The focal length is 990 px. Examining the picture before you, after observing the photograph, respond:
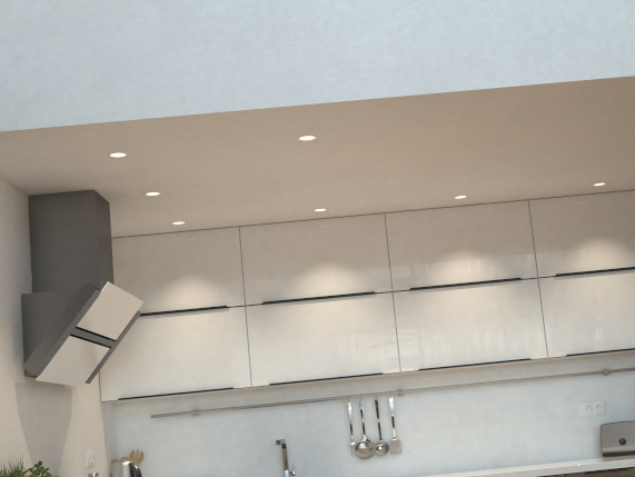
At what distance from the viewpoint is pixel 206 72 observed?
3.84 meters

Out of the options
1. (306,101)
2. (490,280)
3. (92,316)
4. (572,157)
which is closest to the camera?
(306,101)

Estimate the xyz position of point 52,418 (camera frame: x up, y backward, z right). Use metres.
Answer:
(-0.86, -4.79, -1.27)

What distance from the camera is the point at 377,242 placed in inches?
228

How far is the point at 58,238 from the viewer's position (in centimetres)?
473

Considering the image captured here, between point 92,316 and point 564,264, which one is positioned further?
point 564,264

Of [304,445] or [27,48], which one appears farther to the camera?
[304,445]

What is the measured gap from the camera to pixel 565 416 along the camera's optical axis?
19.3 feet

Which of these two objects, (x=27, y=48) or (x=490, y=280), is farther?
(x=490, y=280)

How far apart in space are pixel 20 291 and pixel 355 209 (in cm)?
198

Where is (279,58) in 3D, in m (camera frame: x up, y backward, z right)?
(0.69, -3.83, -0.14)

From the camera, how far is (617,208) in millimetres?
5775

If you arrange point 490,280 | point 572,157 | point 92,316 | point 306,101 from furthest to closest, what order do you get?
point 490,280, point 572,157, point 92,316, point 306,101

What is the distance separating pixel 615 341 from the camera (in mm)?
5627

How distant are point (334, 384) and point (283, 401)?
1.07ft

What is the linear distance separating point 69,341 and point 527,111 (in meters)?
2.25

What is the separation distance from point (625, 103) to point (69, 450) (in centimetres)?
315

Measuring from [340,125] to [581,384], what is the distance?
2.72 meters

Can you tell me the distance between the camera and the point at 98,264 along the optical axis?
4.70m

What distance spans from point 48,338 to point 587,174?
9.54ft

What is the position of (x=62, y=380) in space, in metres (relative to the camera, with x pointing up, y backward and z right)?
(-0.68, -4.74, -1.20)

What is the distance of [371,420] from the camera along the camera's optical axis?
592cm

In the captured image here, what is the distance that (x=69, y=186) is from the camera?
467cm
